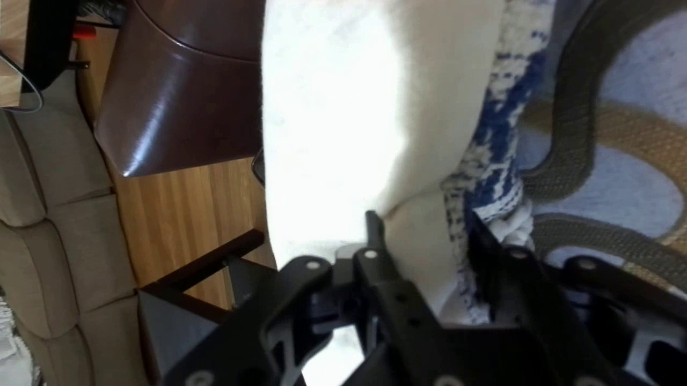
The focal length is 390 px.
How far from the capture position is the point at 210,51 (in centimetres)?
49.4

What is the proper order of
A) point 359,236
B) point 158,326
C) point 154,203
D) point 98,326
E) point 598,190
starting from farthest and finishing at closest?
point 98,326 → point 154,203 → point 158,326 → point 598,190 → point 359,236

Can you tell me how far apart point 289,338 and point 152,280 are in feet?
7.65

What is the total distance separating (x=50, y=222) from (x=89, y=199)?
209 mm

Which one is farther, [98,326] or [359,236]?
[98,326]

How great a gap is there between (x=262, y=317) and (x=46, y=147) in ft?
7.85

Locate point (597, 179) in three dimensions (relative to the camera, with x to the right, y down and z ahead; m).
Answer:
(0.137, -0.008, 0.215)

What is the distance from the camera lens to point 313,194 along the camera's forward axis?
6.49 inches

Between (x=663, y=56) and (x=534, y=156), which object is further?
(x=534, y=156)

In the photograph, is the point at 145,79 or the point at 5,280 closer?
the point at 145,79

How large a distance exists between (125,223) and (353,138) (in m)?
2.33

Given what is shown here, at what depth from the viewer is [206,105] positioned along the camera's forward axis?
56.7 centimetres

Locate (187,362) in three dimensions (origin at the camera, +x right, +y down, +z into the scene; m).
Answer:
(-0.034, 0.035, 0.083)

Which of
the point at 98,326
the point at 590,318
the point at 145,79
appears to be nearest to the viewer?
the point at 590,318

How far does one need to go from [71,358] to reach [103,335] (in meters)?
0.18

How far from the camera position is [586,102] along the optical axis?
0.20 metres

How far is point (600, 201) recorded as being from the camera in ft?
0.71

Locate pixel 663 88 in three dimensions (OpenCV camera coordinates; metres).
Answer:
(0.144, -0.048, 0.180)

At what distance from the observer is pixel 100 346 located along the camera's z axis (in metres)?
2.28

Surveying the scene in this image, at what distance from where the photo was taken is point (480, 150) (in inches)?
5.32

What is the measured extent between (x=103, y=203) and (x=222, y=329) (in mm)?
2444

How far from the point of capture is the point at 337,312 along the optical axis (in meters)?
0.12

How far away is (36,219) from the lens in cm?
195.2
